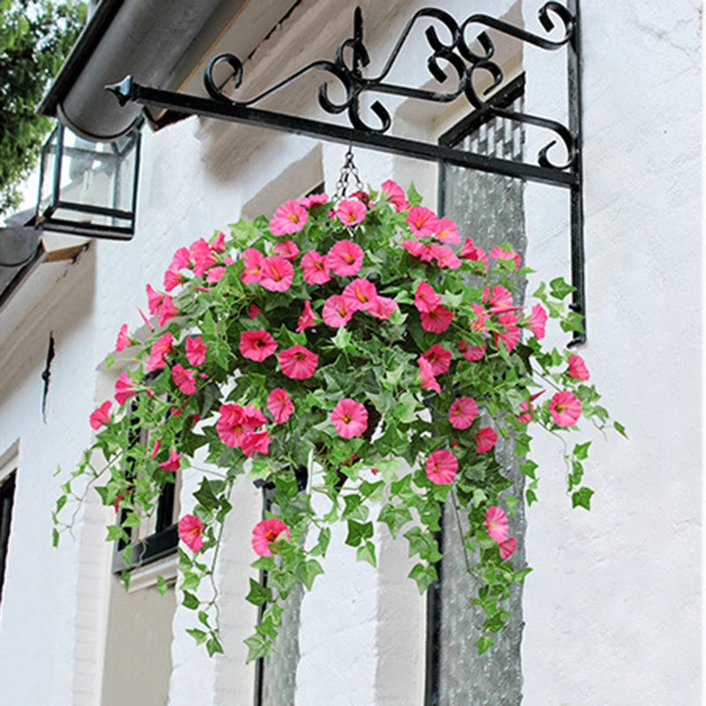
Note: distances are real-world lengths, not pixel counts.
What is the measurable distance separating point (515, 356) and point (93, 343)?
4.00 metres

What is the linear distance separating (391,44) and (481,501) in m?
1.86

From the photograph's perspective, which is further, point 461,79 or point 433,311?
point 461,79

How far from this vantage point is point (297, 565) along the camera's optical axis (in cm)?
229

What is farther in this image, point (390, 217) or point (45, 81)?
point (45, 81)

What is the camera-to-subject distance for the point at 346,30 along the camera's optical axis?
428 centimetres

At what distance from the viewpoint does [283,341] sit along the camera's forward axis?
7.92 ft

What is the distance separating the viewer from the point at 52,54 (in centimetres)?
1126

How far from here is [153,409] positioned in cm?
260

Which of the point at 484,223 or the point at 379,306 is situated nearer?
the point at 379,306

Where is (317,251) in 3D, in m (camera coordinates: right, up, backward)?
(-0.06, 0.18, -2.52)

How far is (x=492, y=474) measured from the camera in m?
2.47

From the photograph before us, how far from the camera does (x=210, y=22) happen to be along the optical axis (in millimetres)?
4262

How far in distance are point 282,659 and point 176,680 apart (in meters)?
0.58

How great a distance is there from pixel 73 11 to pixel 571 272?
9477 mm

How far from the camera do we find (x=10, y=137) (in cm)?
1104

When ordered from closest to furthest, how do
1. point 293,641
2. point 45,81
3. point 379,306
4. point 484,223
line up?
point 379,306, point 484,223, point 293,641, point 45,81

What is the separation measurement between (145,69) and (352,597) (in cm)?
177

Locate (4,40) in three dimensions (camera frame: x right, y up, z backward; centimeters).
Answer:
(-256, 230, -1068)

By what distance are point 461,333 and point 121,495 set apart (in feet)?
2.40

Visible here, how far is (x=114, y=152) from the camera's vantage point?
18.5ft

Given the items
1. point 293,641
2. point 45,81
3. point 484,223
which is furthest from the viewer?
point 45,81

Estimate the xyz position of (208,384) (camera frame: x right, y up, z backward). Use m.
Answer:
(-0.25, -0.05, -2.52)
